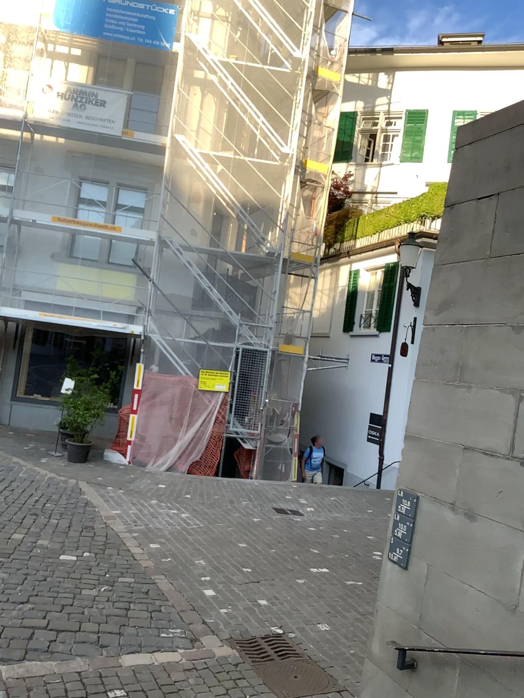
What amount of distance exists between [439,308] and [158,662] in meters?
3.18

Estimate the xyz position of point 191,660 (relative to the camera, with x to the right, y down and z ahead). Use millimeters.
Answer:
(-510, 2322, 4254)

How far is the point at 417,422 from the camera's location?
2.89 metres

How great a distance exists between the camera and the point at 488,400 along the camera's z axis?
2.52m

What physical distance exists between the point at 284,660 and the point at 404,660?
6.69 feet

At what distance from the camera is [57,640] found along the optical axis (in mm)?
4230

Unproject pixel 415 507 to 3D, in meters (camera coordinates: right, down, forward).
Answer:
(0.74, 0.80, 2.81)

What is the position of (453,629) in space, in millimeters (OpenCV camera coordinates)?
(811, 1219, 2465)

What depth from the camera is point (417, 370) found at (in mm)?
2947

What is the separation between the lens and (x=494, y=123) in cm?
279

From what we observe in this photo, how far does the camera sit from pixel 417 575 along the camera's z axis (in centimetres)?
271

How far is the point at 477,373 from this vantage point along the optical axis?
2.60 m

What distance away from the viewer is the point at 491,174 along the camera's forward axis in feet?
8.99

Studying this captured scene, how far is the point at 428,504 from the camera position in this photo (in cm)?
272
